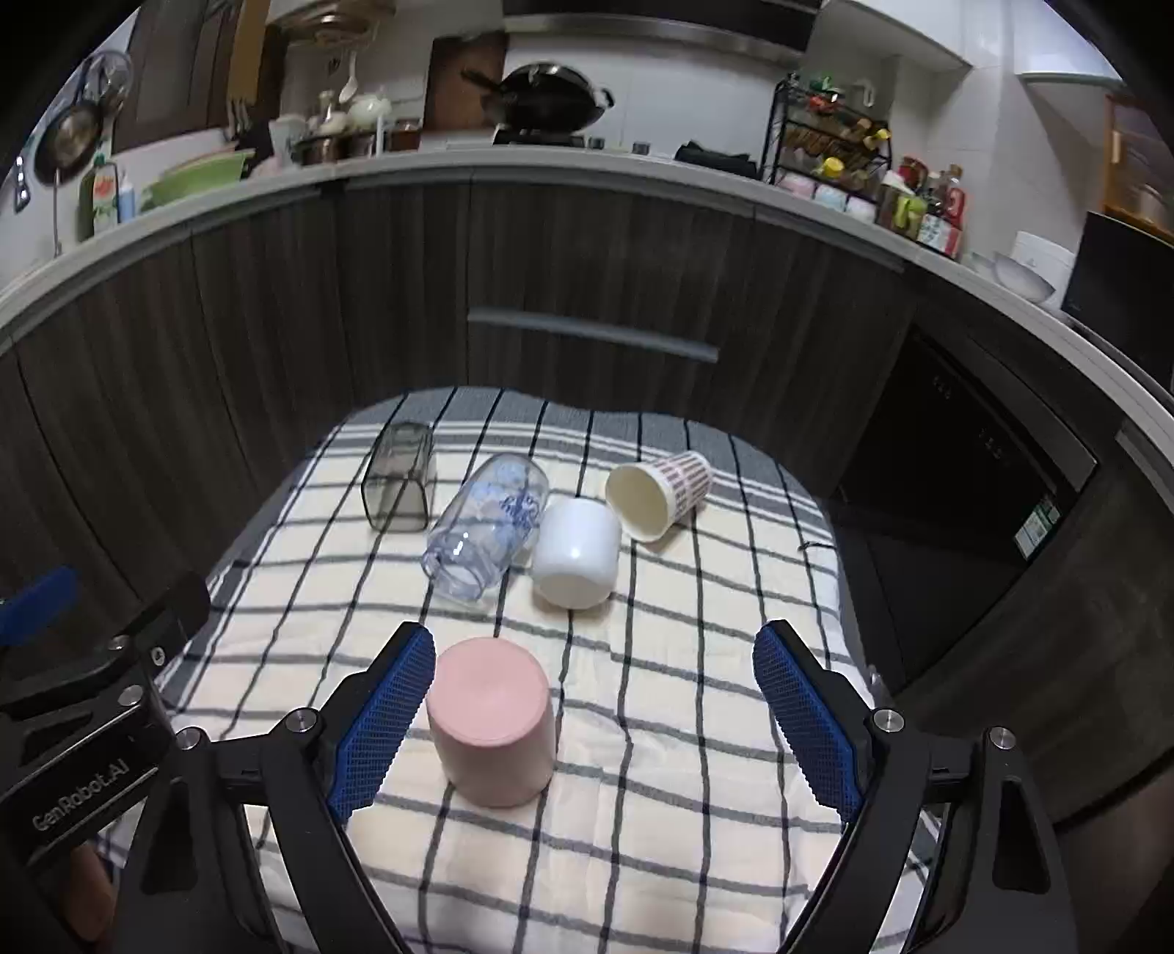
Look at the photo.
> Scanning the photo from top to bottom, which of the pink cup at x=490, y=723 or the white cup at x=577, y=552 would you reach last?
the pink cup
> If the only one of the pink cup at x=490, y=723 and the striped paper cup at x=657, y=489 left unmoved is the one nearest the lens, is the pink cup at x=490, y=723 left unmoved?
yes
> After exchanging the positions of the striped paper cup at x=657, y=489 and the pink cup at x=490, y=723, would the camera see the pink cup at x=490, y=723 as the nearer of the two?
no
